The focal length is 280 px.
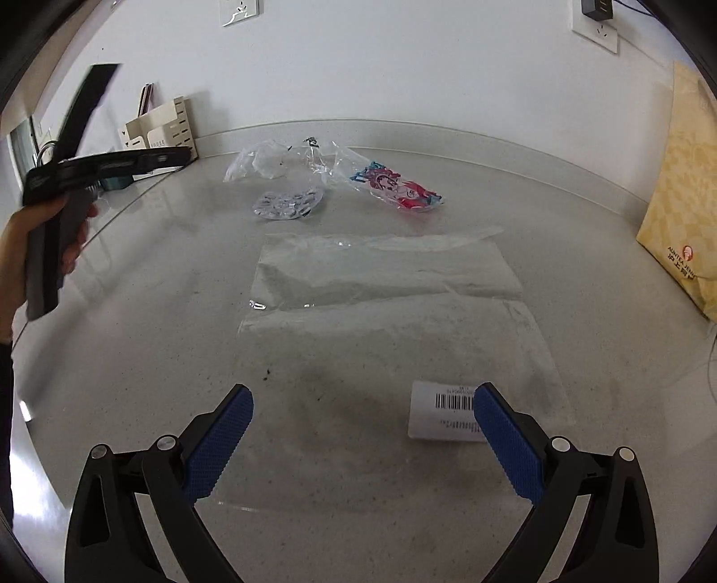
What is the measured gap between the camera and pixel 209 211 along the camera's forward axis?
27.5 centimetres

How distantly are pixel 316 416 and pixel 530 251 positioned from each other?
0.688 ft

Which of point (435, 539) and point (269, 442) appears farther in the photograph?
point (269, 442)

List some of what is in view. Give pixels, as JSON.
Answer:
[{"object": "yellow paper bag", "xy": [681, 224]}]

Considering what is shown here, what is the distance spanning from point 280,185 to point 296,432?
293mm

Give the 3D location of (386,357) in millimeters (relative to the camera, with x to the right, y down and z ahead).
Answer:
(13, 24, 136)

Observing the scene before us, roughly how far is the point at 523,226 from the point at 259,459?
28.2 cm

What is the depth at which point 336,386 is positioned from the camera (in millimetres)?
125

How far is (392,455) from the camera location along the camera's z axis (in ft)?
0.334

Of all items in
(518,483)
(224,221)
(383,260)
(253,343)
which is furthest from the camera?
(224,221)

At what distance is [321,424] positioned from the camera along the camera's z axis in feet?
0.367

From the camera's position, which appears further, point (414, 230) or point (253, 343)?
point (414, 230)

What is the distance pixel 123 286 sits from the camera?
0.614 feet

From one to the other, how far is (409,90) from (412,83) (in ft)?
0.047

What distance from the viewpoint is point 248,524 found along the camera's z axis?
0.078 m

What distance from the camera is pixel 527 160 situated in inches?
12.74

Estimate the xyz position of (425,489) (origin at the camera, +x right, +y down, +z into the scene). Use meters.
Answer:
(0.026, 0.072, 0.091)

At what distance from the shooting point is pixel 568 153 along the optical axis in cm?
29.2
